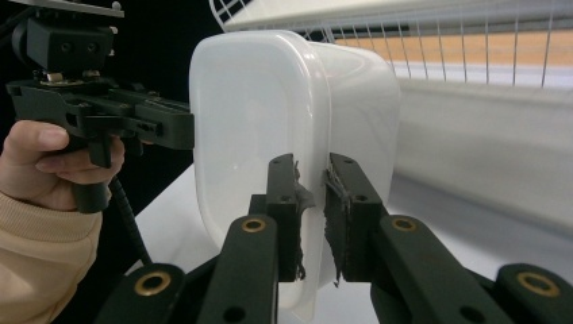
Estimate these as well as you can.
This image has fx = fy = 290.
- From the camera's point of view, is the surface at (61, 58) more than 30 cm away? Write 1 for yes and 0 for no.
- 0
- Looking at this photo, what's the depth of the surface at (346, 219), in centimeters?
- 7.5 cm
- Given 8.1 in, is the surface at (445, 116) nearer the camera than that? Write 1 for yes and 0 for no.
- 0
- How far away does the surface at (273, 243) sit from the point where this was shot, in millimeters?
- 63 mm
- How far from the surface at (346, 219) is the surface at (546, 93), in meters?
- 0.357 m
